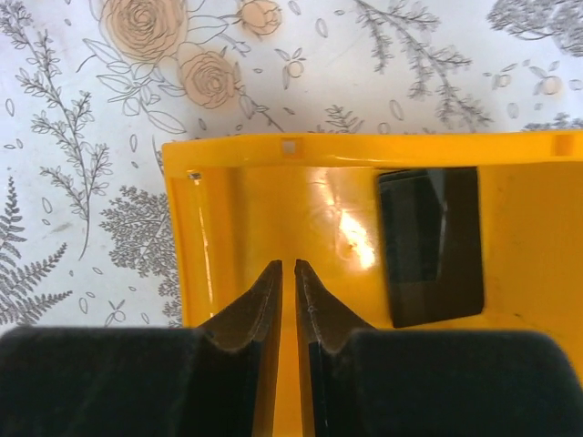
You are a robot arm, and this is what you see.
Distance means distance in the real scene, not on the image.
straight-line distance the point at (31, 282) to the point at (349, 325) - 20 centimetres.
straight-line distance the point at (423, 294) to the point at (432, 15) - 15 centimetres.
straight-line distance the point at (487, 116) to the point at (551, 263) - 8 centimetres.
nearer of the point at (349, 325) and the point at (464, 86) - The point at (349, 325).
